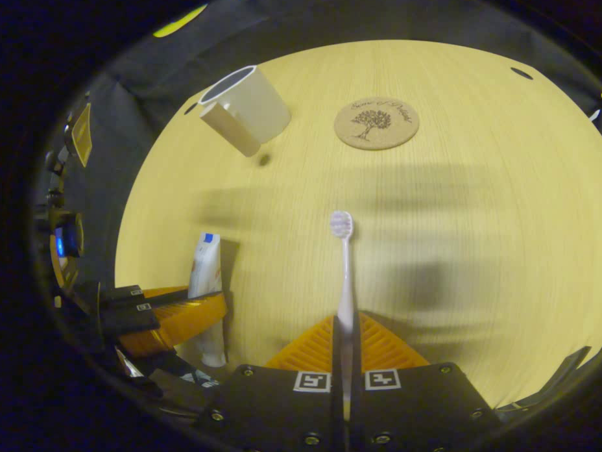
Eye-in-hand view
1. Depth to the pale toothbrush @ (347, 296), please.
14.4 cm
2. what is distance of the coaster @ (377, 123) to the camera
18.7 cm
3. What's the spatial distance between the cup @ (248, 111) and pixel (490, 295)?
30.4 cm
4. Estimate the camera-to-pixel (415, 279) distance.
13.4 cm
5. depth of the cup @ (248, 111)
19.4 cm
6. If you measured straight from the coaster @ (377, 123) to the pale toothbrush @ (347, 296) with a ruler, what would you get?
19.6 cm
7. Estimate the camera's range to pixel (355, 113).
20.3 cm
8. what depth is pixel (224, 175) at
26.2 cm
